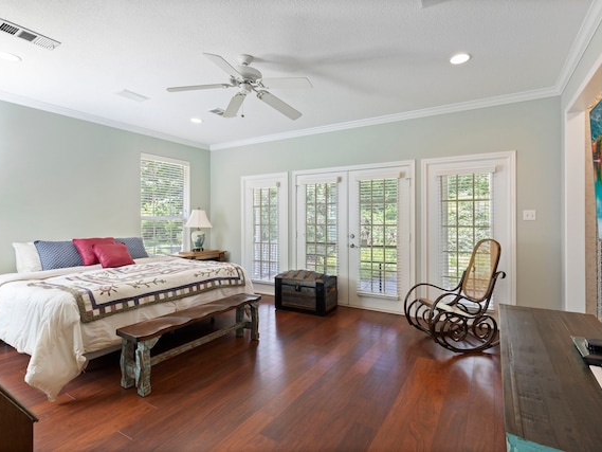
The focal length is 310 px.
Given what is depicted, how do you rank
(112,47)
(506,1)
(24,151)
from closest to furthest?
(506,1)
(112,47)
(24,151)

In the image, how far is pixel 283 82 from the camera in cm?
257

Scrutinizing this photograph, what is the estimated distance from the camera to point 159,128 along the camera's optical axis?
4.87 meters

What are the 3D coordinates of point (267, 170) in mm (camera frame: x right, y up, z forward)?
(-566, 937, 5238)

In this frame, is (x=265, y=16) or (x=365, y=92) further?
(x=365, y=92)

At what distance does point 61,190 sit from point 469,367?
16.5 feet

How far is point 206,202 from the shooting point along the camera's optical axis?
5938 millimetres

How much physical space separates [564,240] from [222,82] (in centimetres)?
385

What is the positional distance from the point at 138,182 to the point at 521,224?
5.26 m

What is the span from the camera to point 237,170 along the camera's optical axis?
18.4 feet

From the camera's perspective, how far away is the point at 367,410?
6.66 ft

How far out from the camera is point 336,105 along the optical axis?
147 inches

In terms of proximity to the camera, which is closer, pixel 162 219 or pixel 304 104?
pixel 304 104

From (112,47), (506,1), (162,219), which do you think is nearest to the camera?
(506,1)

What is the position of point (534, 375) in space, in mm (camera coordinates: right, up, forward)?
(930, -592, 1174)

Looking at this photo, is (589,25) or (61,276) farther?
(61,276)

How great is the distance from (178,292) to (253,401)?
140 cm

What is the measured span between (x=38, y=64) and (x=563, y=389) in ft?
14.1

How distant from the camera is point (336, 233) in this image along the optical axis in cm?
456

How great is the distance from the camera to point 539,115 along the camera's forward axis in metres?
3.25

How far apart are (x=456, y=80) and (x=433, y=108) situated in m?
0.76

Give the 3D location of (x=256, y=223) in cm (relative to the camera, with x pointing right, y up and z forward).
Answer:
(-77, 4, 540)

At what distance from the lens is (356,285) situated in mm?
4421
